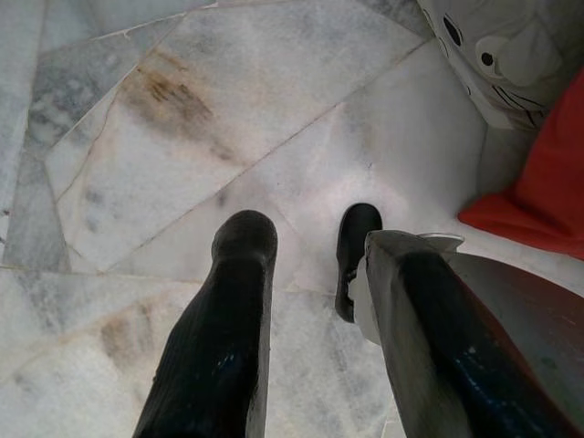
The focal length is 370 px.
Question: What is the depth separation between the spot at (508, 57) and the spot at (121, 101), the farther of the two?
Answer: Around 19.5 cm.

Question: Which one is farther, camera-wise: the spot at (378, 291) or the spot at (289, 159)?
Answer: The spot at (289, 159).

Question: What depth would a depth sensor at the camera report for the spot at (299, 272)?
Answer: Around 61.6 cm.

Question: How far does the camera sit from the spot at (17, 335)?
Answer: Around 64.2 cm.

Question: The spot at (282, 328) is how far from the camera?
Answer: Around 62.0 cm.

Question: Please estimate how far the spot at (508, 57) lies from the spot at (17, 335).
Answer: Around 85.5 cm.

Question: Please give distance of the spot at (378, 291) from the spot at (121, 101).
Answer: Around 64.5 cm.

